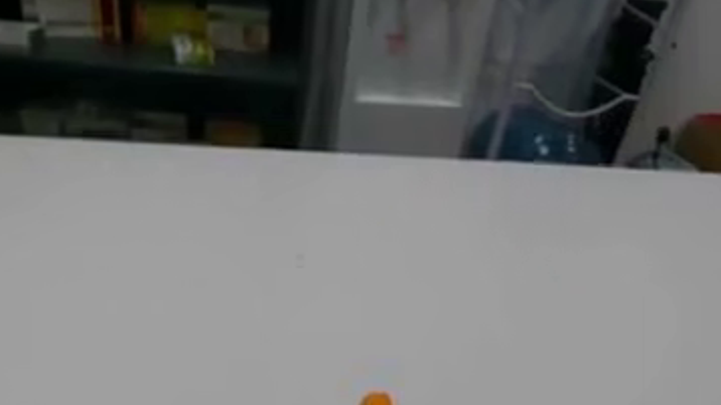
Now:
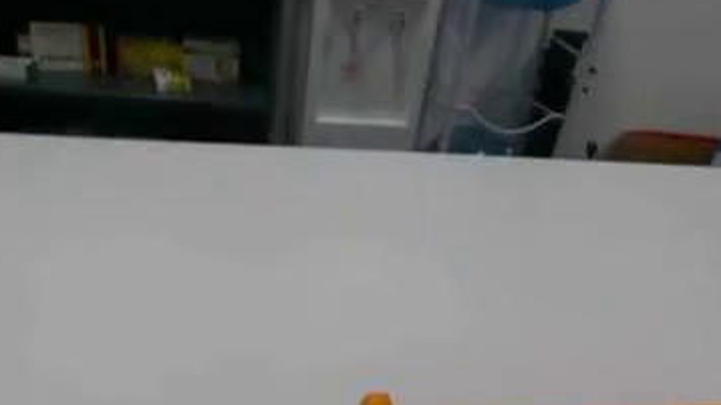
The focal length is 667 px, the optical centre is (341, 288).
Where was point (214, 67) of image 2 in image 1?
[241, 35]
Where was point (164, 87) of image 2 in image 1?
[184, 58]
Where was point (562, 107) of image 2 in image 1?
[636, 87]
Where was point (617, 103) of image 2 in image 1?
[696, 84]
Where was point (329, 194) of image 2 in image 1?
[409, 234]
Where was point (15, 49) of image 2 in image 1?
[19, 12]
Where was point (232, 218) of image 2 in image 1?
[264, 279]
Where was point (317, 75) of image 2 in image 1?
[359, 47]
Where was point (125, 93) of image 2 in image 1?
[141, 65]
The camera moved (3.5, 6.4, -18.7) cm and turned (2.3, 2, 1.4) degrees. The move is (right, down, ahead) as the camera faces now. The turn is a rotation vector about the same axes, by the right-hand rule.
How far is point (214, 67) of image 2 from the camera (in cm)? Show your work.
Same point in image 1: (241, 35)
Lens distortion: small
Without the rotation = (241, 35) rotated by (-2.3, -2, -1.4) degrees = (213, 67)
Parallax in x = 213 − 214 = -1 px, too small to triangulate
Estimated depth ≈ 172.0 cm
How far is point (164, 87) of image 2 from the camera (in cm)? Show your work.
Same point in image 1: (184, 58)
Lens distortion: small
Without the rotation = (184, 58) rotated by (-2.3, -2, -1.4) degrees = (156, 90)
Parallax in x = 156 − 164 = -8 px, too small to triangulate
Estimated depth ≈ 159.5 cm
